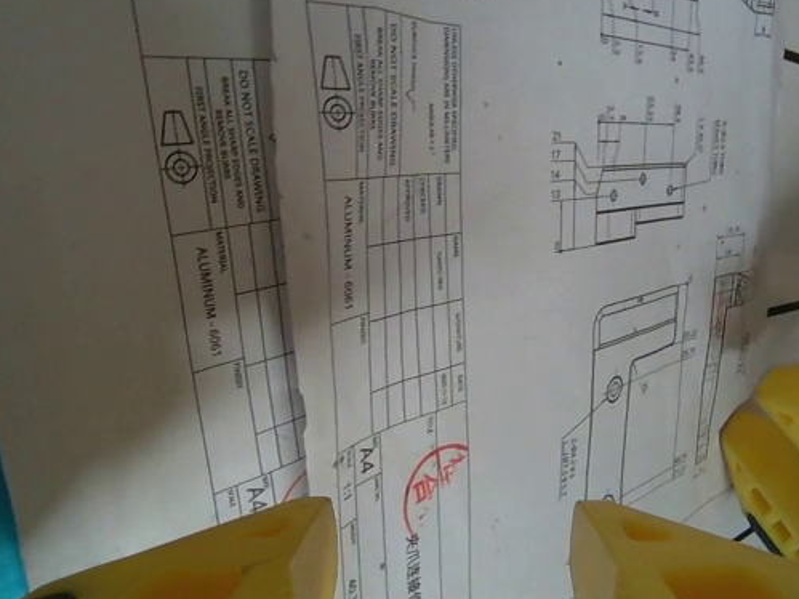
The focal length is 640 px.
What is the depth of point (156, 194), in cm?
10.3
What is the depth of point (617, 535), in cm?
7.8
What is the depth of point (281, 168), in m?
0.116
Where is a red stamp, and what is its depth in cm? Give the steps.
Pixel: (437, 468)
Edges: (403, 517), (456, 444)
Size in the image = √((456 − 403)² + (517 − 444)²) = 90 px
Physical size ≈ 2.1 cm
Depth = focal length × physical size ÷ size in the image = 640 × 2.1 ÷ 90 = 14.9 cm
